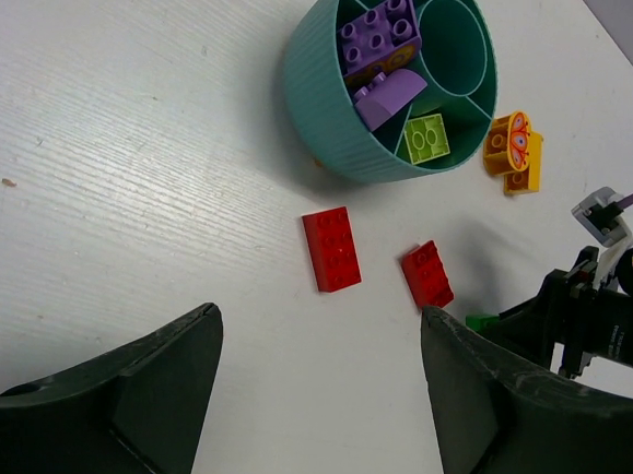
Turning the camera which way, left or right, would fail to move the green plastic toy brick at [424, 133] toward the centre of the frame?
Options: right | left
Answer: left
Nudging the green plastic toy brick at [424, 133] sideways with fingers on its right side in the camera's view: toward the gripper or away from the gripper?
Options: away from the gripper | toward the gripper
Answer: toward the gripper
